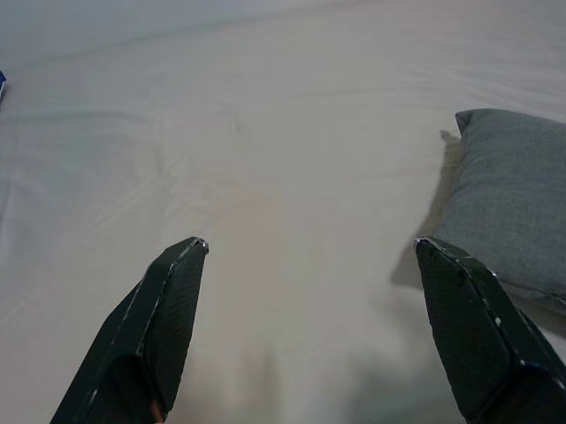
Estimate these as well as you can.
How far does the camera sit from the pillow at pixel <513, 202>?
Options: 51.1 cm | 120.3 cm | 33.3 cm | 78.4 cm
33.3 cm
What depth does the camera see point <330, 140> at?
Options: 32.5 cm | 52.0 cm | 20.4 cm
52.0 cm
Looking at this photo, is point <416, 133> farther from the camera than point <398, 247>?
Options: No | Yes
Yes
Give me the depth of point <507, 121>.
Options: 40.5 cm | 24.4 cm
40.5 cm
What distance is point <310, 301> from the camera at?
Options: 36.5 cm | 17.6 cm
36.5 cm
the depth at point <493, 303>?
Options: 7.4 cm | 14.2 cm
7.4 cm
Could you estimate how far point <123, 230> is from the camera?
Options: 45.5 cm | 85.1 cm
45.5 cm
